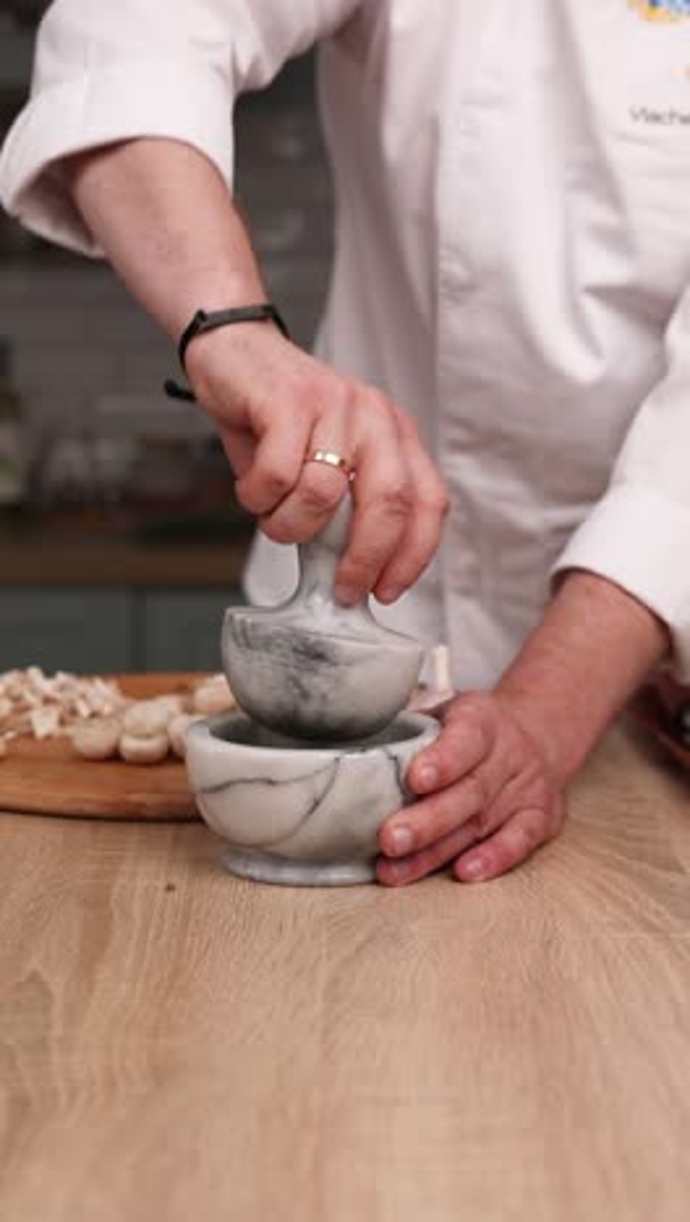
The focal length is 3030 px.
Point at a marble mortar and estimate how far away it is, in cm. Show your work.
Position in the image: (301, 797)
Edges: (197, 800), (409, 795)
Apparent span = √((409 − 197)² + (800 − 795)²) = 212 px
Actual span ≈ 10.3 cm
Distance from the camera = focal length × actual span / apparent span = 3030 × 10.3 / 212 = 147.2 cm
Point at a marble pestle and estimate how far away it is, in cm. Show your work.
Position in the image: (320, 656)
Edges: (299, 549), (351, 740)
Apparent span = √((351 − 299)² + (740 − 549)²) = 198 px
Actual span ≈ 9.7 cm
Distance from the camera = focal length × actual span / apparent span = 3030 × 9.7 / 198 = 148.4 cm
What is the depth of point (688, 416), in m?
1.741
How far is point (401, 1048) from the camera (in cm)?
126.5
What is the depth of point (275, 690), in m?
1.486
